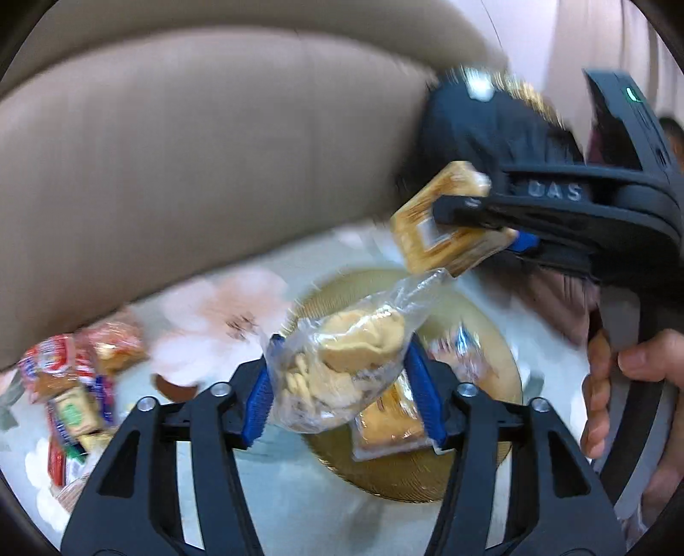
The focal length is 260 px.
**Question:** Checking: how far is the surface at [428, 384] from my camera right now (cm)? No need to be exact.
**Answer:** 8 centimetres

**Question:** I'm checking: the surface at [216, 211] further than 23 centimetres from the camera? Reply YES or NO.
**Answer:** YES

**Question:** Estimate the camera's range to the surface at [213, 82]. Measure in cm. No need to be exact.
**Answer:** 20 centimetres

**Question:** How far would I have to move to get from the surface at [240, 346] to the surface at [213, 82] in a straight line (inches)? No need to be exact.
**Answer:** 12 inches

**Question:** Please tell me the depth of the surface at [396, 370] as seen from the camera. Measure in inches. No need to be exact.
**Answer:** 4 inches

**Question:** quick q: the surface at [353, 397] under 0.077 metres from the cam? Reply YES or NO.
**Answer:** NO

